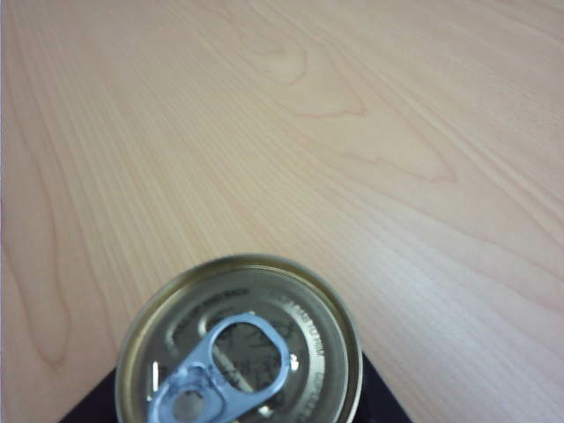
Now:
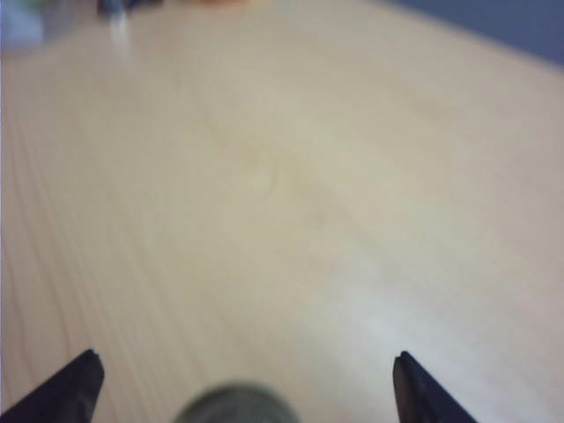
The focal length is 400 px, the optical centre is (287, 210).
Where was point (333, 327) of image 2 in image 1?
[373, 234]
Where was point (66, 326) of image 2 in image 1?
[56, 225]
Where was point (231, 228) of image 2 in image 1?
[250, 123]
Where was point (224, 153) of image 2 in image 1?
[243, 42]
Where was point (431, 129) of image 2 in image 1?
[498, 14]
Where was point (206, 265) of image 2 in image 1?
[220, 163]
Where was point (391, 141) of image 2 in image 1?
[449, 26]
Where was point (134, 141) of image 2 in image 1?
[139, 29]
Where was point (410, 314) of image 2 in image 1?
[471, 221]
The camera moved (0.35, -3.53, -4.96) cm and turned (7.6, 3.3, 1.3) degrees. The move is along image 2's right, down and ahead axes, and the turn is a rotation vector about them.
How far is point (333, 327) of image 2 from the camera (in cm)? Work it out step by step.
In image 1: (373, 234)
Lens distortion: small
With the camera's turn undone = (373, 234) rotated by (-7.6, -3.3, -1.3) degrees = (351, 286)
Parallax in y = 286 - 327 = -41 px
Pixels from centre = 286 - 210 = 76 px
Depth = (focal length · move down - pixels from centre · move ahead) / parallax = (400 · (-3.53) - 76 · (-4.96)) / (-41) = (-1412 - (-376.96)) / (-41) = -1035.04 / (-41) = 25.2 cm
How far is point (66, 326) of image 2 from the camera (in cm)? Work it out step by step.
In image 1: (56, 225)
Lens distortion: small
With the camera's turn undone = (56, 225) rotated by (-7.6, -3.3, -1.3) degrees = (21, 286)
Parallax in x = 21 - 66 = -45 px
Pixels from centre = 21 - 287 = -266 px
Depth = (focal length · move right - pixels from centre · move ahead) / parallax = (400 · 0.35 - (-266) · (-4.96)) / (-45) = (140 - 1319.36) / (-45) = -1179.36 / (-45) = 26.2 cm
